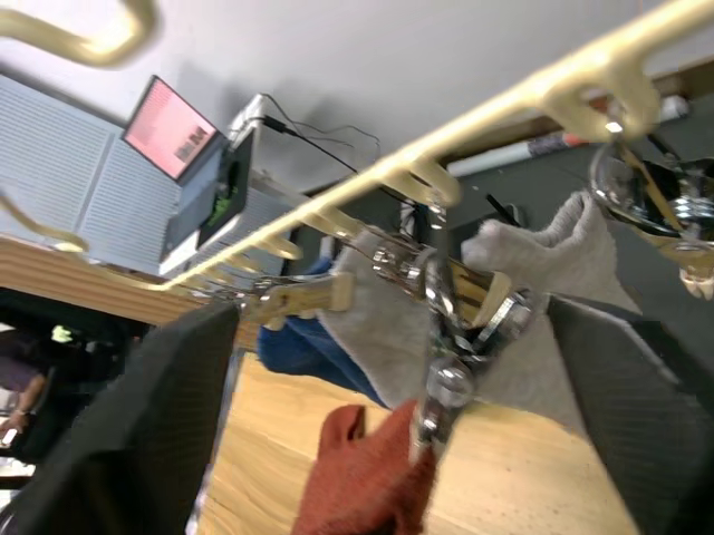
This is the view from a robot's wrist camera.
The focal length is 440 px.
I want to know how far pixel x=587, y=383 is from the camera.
Depth: 85 mm.
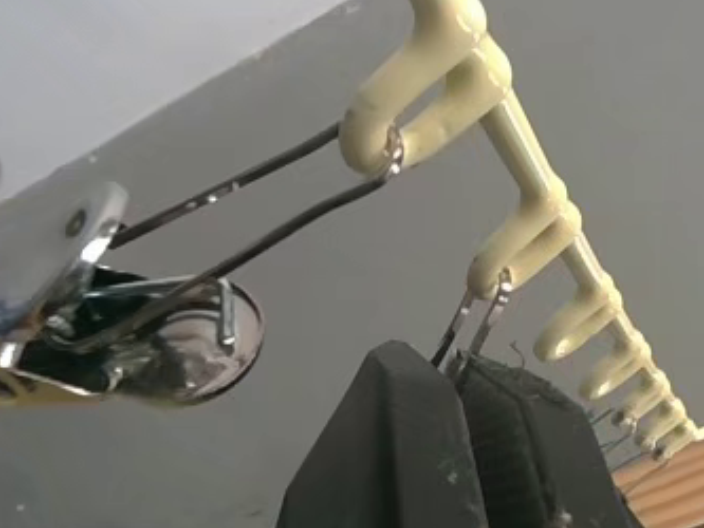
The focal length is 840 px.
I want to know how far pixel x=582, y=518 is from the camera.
Depth: 67 mm.
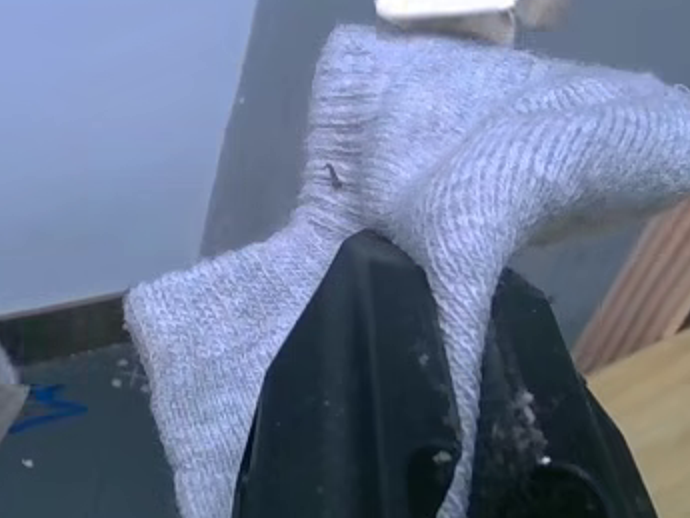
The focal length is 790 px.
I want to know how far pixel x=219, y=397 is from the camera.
Depth: 108 mm.
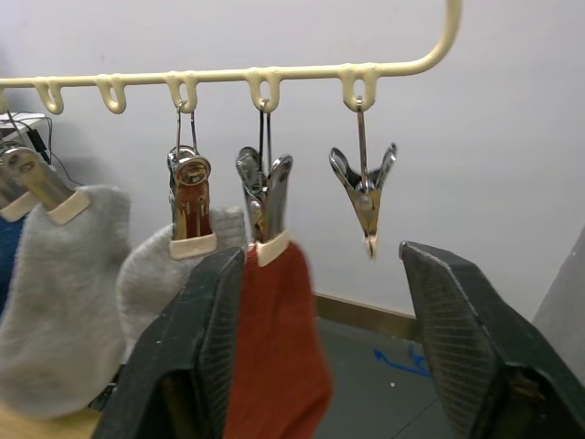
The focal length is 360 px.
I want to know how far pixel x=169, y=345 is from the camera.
Depth: 63 mm.
